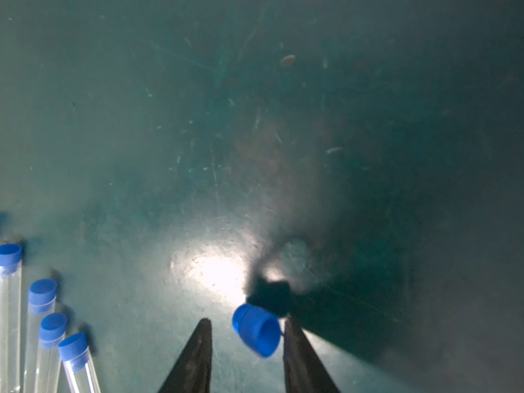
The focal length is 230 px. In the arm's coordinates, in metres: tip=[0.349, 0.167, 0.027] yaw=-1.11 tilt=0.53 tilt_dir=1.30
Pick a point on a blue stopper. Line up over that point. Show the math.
Blue stopper: pixel (257, 328)
Going straight down, the gripper lands at: (244, 333)
Error right in the picture ~ 0.006 m
Error up in the picture ~ 0.006 m
Picture right, in the arm's axes = (cos(yaw), sin(yaw)) = (cos(-1.11), sin(-1.11)) = (0.445, -0.896)
Picture up, in the arm's axes = (-sin(yaw), cos(yaw)) = (0.896, 0.445)
Move = error right * picture right + error up * picture up = 0.006 * (0.445, -0.896) + 0.006 * (0.896, 0.445) = (0.008, -0.003) m
Target = tip + move = (0.349, 0.167) + (0.008, -0.003) = (0.357, 0.164) m
Distance to move = sqrt(0.008**2 + (-0.003)**2) = 0.009 m
Lined up before the move (within 0.02 m)? 0.009 < 0.02, so yes
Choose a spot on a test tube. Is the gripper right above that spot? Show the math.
Test tube: pixel (74, 350)
Going straight down, the gripper lands at: (244, 333)
Error right in the picture ~ -0.130 m
Error up in the picture ~ -0.054 m
Picture right, in the arm's axes = (cos(yaw), sin(yaw)) = (cos(-1.11), sin(-1.11)) = (0.445, -0.896)
Picture up, in the arm's axes = (-sin(yaw), cos(yaw)) = (0.896, 0.445)
Move = error right * picture right + error up * picture up = -0.130 * (0.445, -0.896) + (-0.054) * (0.896, 0.445) = (-0.106, 0.092) m
Target = tip + move = (0.349, 0.167) + (-0.106, 0.092) = (0.243, 0.259) m
Distance to move = sqrt((-0.106)**2 + 0.092**2) = 0.140 m
Lined up (within 0.02 m)? 0.140 >= 0.02, so no
